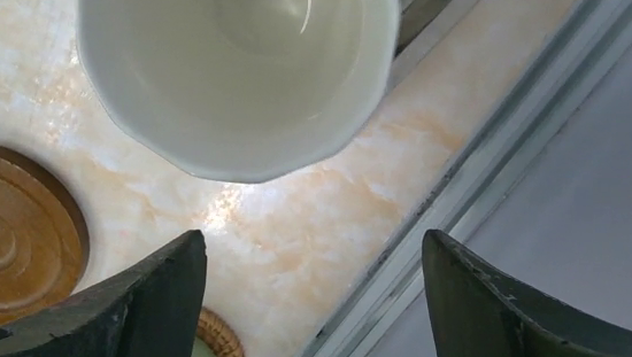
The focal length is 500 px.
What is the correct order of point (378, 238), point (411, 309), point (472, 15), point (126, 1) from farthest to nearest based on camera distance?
1. point (411, 309)
2. point (378, 238)
3. point (472, 15)
4. point (126, 1)

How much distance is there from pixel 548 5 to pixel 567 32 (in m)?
0.021

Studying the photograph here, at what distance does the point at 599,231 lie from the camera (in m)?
0.246

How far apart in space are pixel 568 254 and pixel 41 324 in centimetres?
25.1

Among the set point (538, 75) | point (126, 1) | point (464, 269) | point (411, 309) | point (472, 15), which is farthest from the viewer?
point (411, 309)

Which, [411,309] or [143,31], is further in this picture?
[411,309]

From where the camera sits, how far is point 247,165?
0.465ft

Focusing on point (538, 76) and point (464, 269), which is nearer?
point (464, 269)

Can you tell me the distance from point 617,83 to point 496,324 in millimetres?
266

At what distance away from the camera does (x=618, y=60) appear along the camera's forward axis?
29.5 centimetres

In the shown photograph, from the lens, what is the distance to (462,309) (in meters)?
0.107

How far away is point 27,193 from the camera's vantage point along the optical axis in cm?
25.8

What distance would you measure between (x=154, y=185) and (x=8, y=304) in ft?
0.367

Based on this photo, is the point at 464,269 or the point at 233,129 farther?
the point at 233,129

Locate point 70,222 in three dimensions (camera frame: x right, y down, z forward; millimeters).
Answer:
(-129, 23, 263)

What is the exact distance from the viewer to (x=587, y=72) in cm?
29.3

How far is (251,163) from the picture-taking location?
14.2 centimetres

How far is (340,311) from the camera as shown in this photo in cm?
31.1

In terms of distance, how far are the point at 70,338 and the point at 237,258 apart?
0.712ft

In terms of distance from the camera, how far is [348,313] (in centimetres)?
31.7

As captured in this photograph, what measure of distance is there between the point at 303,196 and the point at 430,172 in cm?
7.0

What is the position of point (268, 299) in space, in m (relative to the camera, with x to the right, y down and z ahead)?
(-0.028, 0.072, 0.299)

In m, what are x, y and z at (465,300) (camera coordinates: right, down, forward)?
(0.032, 0.026, 0.104)
